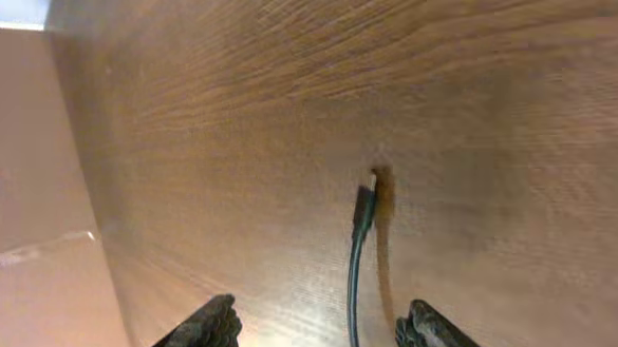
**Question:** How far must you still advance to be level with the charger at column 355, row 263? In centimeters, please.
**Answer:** About 6.8 cm along the axis.

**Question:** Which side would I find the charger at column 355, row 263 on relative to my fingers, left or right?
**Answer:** Going by the photo, right.

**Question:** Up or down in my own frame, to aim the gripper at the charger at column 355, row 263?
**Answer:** You'd move down.

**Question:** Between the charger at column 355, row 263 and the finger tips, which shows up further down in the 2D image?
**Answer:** In the 2D image, the finger tips appear further down.

